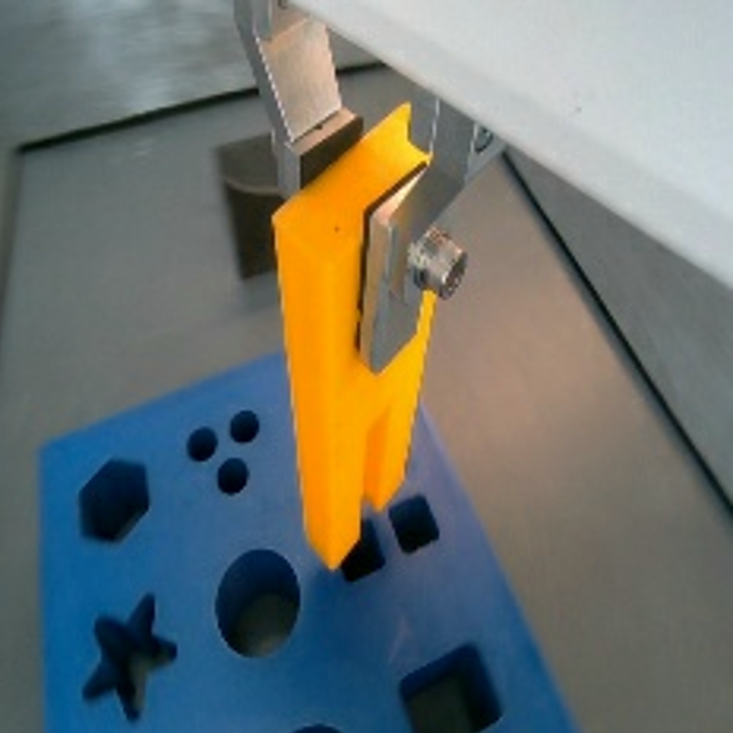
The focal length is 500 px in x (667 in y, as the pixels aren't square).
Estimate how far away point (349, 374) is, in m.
0.15
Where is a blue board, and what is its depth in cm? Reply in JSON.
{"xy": [415, 661], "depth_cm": 23.7}
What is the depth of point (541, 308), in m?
0.41
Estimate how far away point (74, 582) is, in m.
0.26
